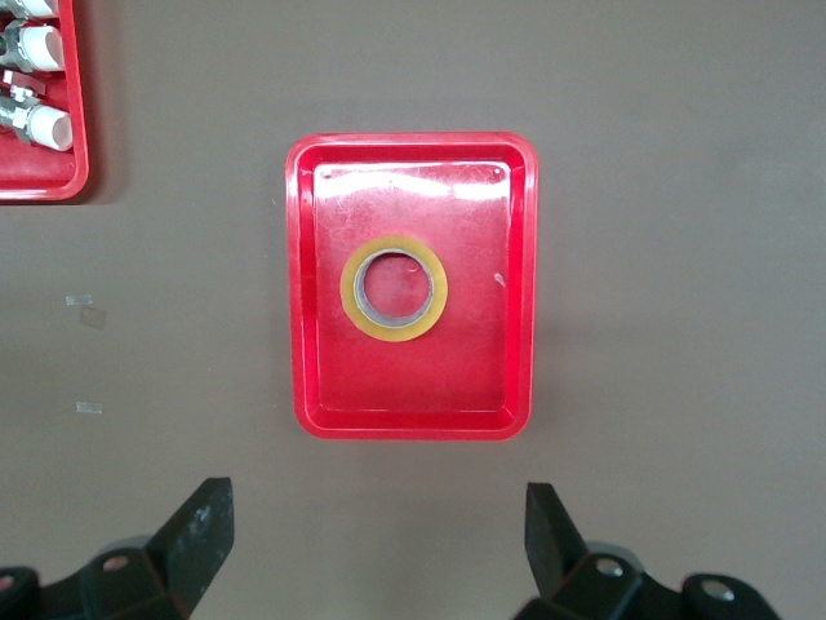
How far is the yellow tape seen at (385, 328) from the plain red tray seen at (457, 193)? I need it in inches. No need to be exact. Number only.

7

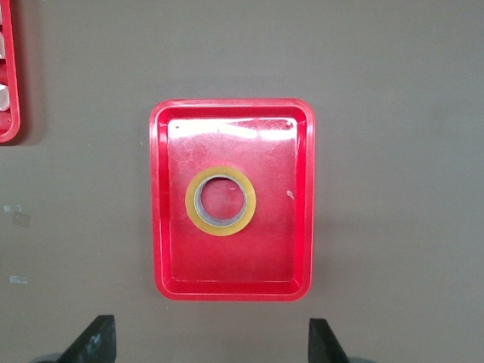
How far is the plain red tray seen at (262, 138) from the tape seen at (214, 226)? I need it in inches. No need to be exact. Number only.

7

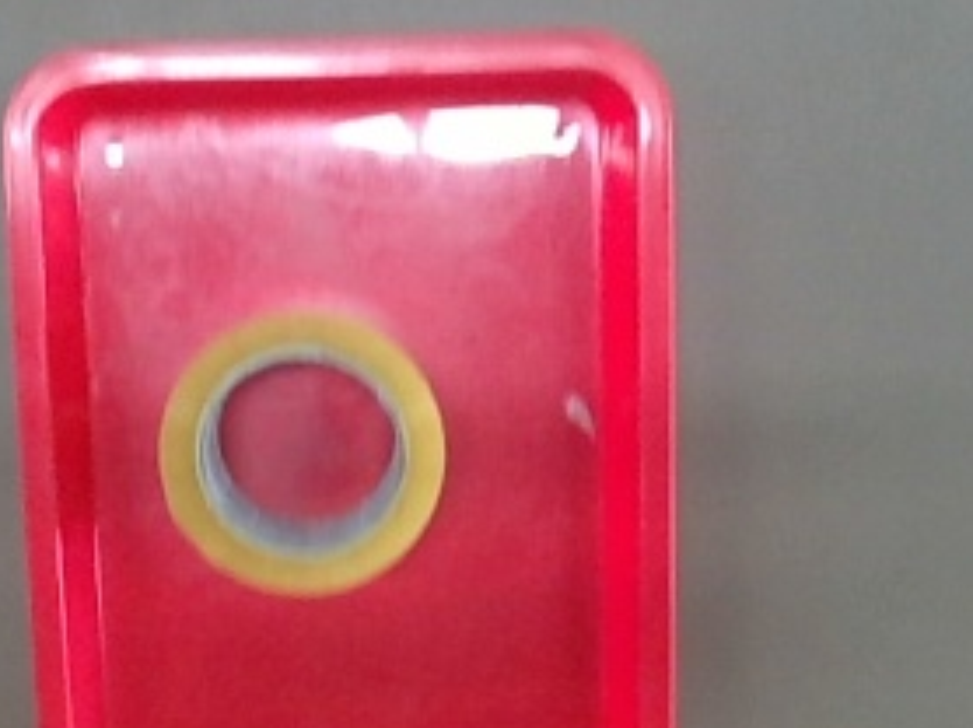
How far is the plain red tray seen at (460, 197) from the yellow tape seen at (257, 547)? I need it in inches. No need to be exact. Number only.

7

